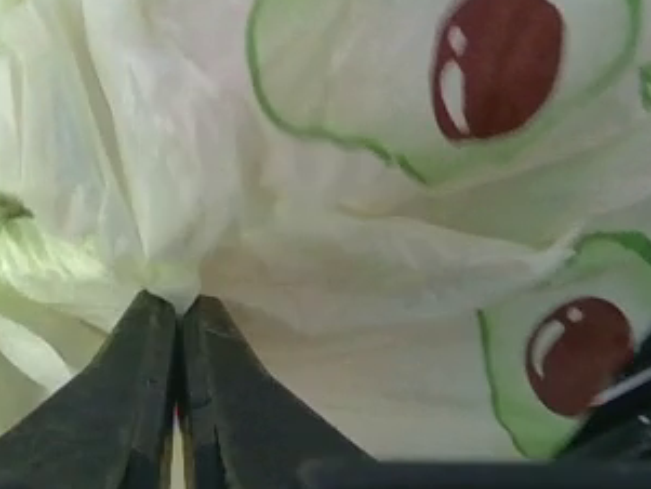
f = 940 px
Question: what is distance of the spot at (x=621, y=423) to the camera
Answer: Around 25.8 centimeters.

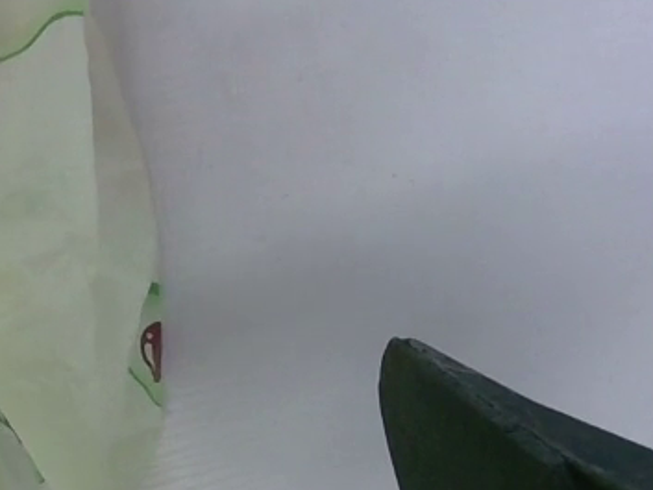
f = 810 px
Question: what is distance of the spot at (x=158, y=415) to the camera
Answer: Around 29.7 centimeters.

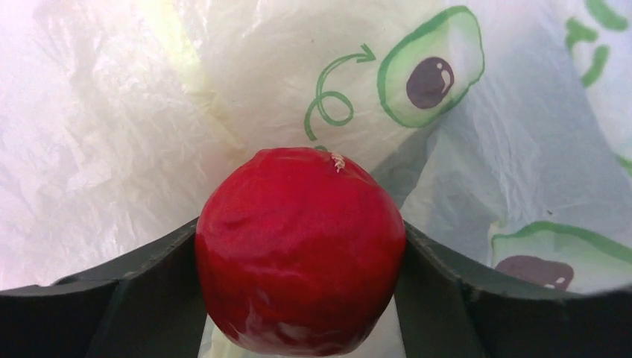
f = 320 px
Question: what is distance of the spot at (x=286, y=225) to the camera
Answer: Around 10.2 centimeters.

